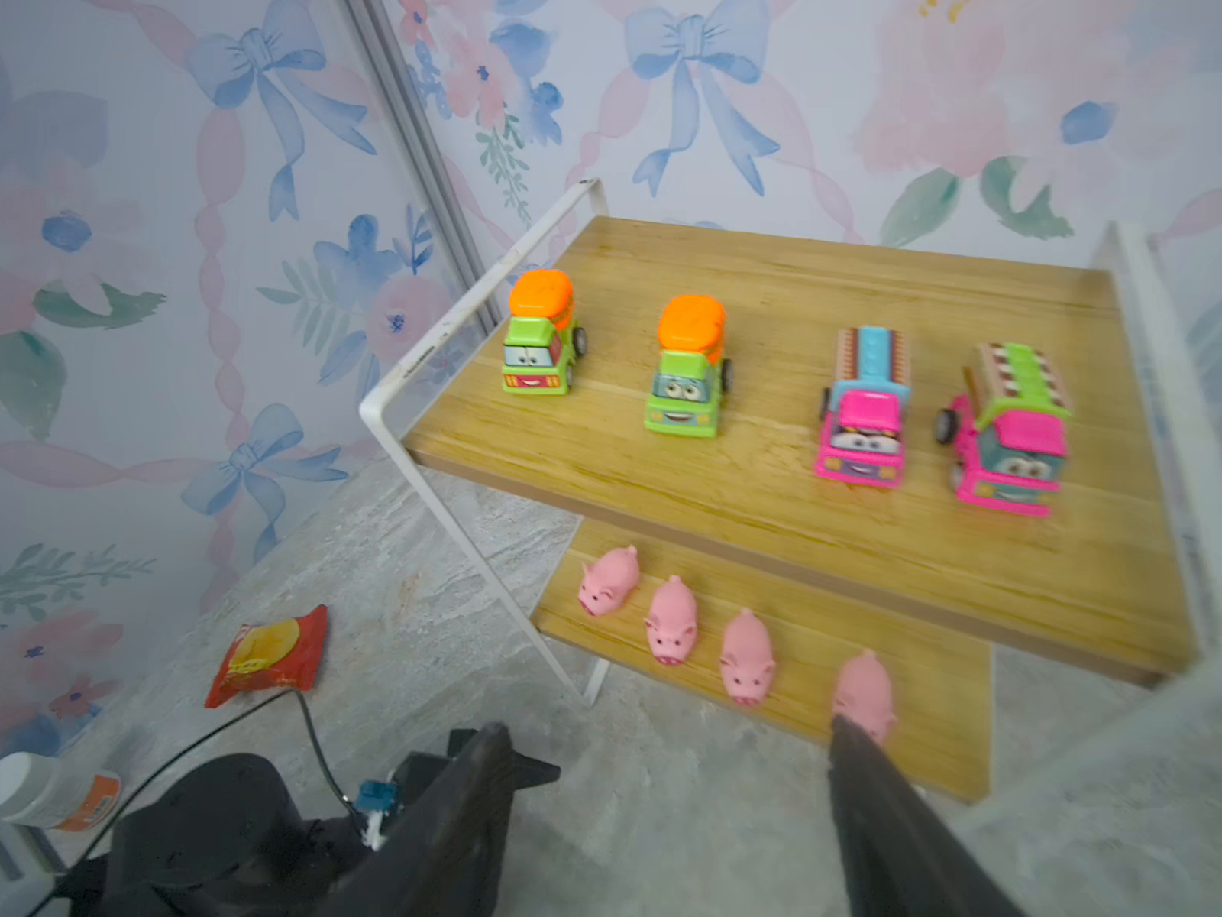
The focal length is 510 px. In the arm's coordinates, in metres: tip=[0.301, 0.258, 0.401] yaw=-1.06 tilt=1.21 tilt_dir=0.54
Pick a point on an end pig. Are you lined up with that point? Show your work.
End pig: pixel (864, 694)
Going straight down, the gripper lands at: (685, 812)
Offset right in the picture ≈ 0.092 m
Offset up in the picture ≈ 0.074 m
Picture right, in the arm's axes = (cos(yaw), sin(yaw)) = (cos(-1.06), sin(-1.06)) = (0.489, -0.872)
Picture up, in the arm's axes = (-sin(yaw), cos(yaw)) = (0.872, 0.489)
Move = offset right * picture right + offset up * picture up = 0.092 * (0.489, -0.872) + 0.074 * (0.872, 0.489) = (0.110, -0.044) m
Goal = tip + move = (0.301, 0.258) + (0.110, -0.044) = (0.411, 0.214) m
Distance to move = sqrt(0.110^2 + (-0.044)^2) = 0.118 m
Lined up (within 0.02 m)? 0.118 >= 0.02, so no
